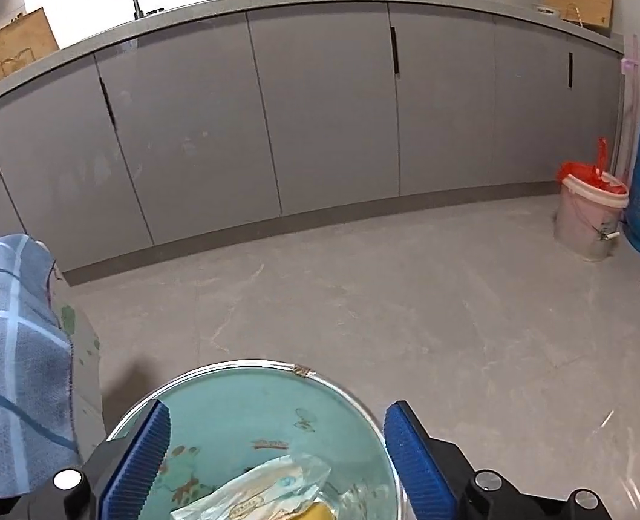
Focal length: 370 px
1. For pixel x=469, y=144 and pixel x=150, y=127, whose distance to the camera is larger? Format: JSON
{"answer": "pixel x=469, y=144"}
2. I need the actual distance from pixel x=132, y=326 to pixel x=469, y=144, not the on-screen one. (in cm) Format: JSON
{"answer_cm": 125}
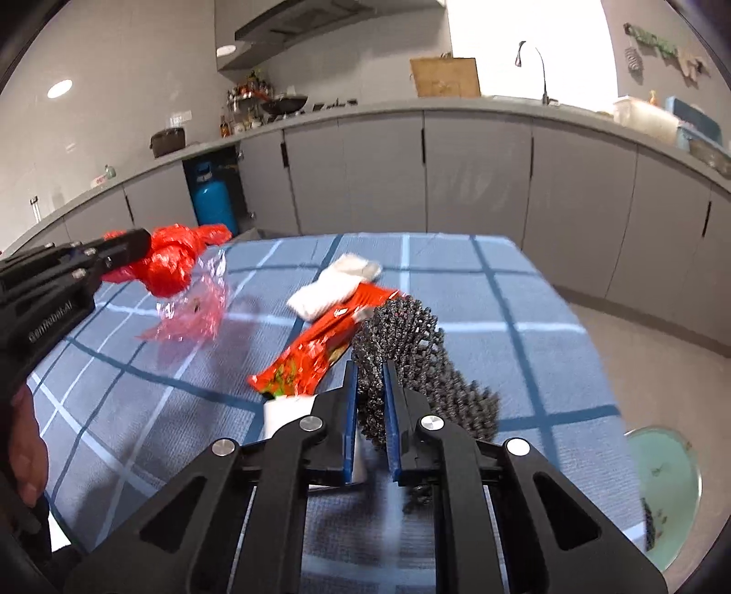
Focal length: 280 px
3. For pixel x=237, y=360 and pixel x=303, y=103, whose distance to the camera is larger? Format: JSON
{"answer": "pixel x=303, y=103"}
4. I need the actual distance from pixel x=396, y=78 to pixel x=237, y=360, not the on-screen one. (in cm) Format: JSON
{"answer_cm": 181}
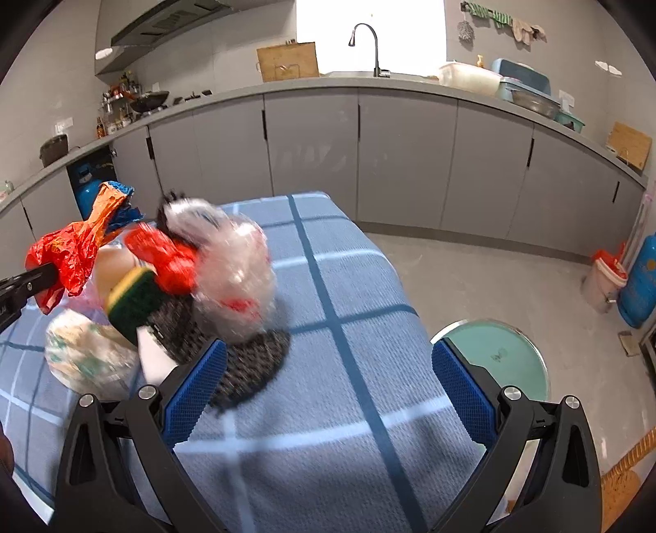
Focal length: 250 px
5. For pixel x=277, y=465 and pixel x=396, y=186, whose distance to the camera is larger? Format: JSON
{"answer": "pixel x=396, y=186"}
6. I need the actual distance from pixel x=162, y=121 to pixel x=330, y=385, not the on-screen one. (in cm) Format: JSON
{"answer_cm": 160}
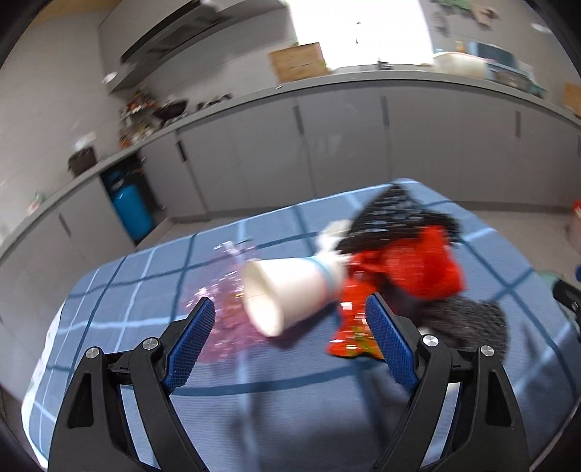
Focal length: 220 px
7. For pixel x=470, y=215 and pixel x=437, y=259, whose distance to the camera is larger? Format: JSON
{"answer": "pixel x=470, y=215"}
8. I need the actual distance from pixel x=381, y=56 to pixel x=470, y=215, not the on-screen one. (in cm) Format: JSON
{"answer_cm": 149}
